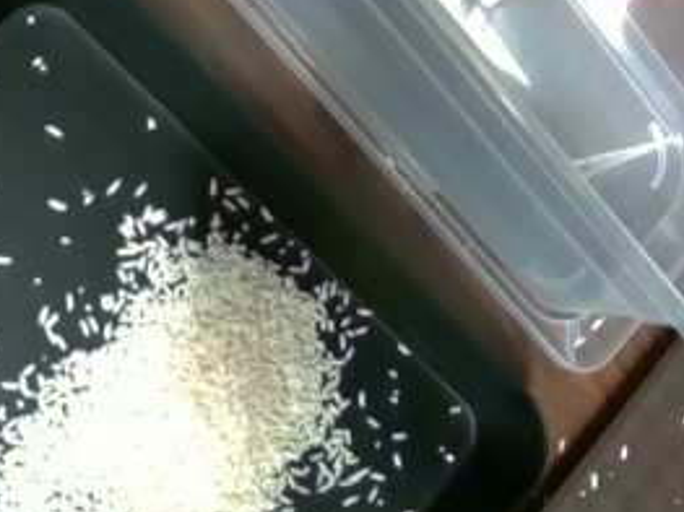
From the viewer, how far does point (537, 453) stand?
0.338 metres

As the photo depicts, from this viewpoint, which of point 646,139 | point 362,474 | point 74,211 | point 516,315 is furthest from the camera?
point 646,139

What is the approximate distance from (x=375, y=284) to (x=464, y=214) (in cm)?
4.9

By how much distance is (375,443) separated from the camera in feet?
1.127

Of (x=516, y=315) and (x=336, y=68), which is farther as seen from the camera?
(x=516, y=315)

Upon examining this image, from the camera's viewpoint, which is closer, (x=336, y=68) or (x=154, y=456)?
(x=154, y=456)

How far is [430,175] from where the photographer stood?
35.3 centimetres

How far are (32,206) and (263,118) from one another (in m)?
0.095

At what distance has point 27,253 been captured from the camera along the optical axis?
30.3 centimetres

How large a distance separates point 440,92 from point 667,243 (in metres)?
0.173

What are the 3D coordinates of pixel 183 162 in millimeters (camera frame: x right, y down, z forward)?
(-60, -35, 324)

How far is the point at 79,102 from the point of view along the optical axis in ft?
1.028

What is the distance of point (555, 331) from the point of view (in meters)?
0.376

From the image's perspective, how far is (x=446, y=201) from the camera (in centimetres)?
35.8

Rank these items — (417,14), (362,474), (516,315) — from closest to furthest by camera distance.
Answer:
1. (417,14)
2. (362,474)
3. (516,315)

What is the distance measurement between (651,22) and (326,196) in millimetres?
170

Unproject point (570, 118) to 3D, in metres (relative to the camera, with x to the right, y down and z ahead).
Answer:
(0.104, -0.062, 0.385)

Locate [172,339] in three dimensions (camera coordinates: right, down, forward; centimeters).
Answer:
(-6.3, 3.2, 31.8)

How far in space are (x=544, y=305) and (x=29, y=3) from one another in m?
0.239

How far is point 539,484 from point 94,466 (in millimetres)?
175

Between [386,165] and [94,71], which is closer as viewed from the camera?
[94,71]

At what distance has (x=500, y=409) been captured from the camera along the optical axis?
0.357m

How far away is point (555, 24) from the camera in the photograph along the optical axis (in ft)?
1.262
